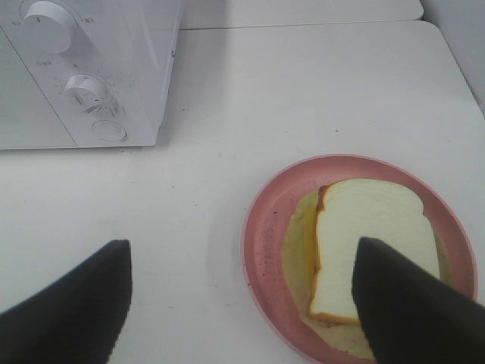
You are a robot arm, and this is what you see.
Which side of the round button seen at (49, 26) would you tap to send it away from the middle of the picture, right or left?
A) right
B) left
A

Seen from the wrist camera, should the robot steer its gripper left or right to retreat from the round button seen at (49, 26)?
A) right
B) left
A

